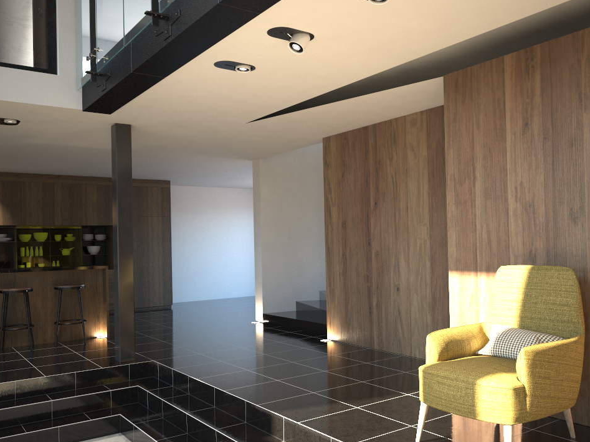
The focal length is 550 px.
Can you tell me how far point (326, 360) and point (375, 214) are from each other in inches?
71.0

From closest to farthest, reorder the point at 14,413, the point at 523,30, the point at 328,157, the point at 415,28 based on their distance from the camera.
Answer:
the point at 415,28, the point at 523,30, the point at 14,413, the point at 328,157

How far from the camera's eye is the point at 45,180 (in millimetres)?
10382

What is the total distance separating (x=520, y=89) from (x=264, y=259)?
5659 mm

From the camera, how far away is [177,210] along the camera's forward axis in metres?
12.8

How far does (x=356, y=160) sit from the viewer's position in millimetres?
6852

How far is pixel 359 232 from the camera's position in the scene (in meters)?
6.80

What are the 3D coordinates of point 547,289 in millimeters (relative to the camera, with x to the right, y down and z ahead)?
(1679, 453, 3636)

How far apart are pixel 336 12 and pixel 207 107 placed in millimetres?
2523

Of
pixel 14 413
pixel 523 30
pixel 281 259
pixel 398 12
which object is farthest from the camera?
pixel 281 259

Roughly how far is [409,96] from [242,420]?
11.0 feet

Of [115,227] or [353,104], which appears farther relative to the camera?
[115,227]

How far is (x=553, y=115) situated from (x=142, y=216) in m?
9.02

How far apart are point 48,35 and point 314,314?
16.8ft

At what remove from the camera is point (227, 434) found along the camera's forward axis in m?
4.25

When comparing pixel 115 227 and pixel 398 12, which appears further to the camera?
pixel 115 227

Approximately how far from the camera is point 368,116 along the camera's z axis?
6.22m

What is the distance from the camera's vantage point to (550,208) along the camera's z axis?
392cm

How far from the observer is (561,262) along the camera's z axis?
12.6ft

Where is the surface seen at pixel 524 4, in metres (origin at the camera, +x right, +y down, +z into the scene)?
(1.38, -1.30, 3.34)

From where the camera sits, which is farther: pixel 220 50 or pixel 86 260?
pixel 86 260

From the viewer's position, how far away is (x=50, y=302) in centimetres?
764

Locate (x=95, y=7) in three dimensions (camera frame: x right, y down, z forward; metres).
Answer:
(-1.79, -1.91, 5.03)
